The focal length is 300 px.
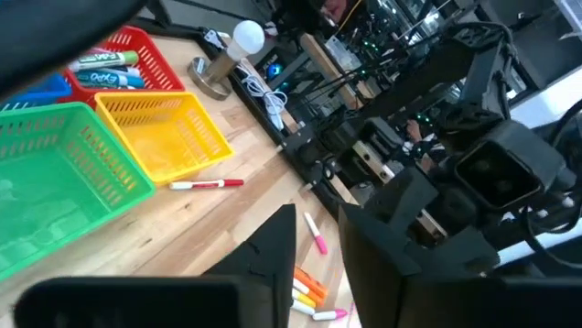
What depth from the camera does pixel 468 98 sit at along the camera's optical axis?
35.7 cm

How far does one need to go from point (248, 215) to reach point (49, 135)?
272mm

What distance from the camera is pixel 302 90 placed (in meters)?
2.989

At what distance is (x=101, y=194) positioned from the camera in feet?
0.998

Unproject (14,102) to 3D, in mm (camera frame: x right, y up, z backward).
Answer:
(-232, 52, -248)

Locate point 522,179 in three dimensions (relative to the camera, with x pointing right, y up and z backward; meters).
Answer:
(0.150, -0.010, -0.190)

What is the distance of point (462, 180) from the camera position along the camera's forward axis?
22.1 centimetres

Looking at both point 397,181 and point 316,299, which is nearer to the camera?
point 397,181

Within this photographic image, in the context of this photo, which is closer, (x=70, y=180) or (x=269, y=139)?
(x=70, y=180)

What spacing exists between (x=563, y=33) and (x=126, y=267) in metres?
5.034

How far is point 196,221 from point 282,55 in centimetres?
236.8

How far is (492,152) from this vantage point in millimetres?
196

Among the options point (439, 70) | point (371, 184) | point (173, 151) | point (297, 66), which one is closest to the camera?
point (371, 184)

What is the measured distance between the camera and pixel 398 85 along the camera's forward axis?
56.1 centimetres

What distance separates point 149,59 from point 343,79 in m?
1.600

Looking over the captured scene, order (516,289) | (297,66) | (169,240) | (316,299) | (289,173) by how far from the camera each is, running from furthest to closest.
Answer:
(297,66) → (289,173) → (316,299) → (169,240) → (516,289)

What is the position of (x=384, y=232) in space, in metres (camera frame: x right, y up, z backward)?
(0.026, -0.019, -0.080)

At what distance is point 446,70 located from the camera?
0.508 metres

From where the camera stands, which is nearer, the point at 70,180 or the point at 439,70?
the point at 70,180

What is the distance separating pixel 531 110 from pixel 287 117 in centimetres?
437.2

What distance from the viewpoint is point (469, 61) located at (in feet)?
1.557

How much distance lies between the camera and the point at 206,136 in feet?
1.426

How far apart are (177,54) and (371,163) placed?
0.487 meters
